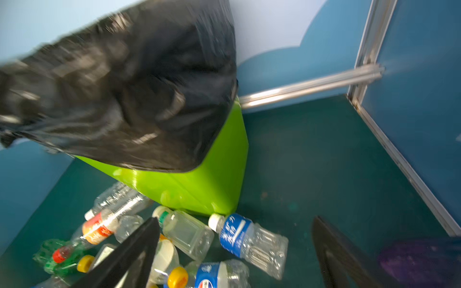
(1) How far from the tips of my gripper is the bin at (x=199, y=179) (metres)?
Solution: Approximately 0.163 metres
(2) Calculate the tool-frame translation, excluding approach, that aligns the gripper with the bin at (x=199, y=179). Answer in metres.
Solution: 0.047 metres to the left, 0.085 metres down
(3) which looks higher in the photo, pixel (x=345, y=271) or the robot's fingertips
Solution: The robot's fingertips
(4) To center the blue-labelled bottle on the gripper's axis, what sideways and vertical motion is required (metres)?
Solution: 0.029 metres to the right, 0.208 metres down
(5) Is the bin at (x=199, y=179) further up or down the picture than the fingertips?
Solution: Up
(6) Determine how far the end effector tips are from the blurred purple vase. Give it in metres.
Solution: Approximately 0.253 metres
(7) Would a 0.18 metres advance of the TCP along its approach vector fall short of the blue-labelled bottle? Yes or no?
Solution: No
